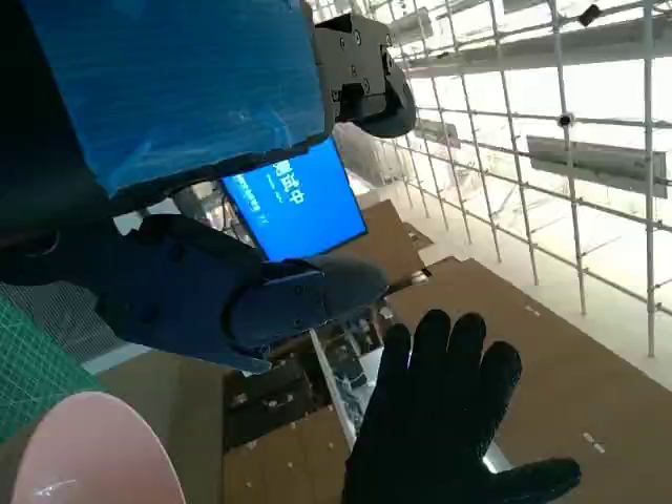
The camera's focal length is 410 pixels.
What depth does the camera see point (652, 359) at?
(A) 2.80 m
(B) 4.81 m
A
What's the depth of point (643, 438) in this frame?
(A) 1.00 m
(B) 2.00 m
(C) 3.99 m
B
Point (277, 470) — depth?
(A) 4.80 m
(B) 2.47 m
B
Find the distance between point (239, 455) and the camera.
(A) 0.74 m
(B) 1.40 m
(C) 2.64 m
C
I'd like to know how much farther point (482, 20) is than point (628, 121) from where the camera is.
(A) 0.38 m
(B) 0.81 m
B
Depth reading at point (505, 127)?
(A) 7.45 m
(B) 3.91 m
B
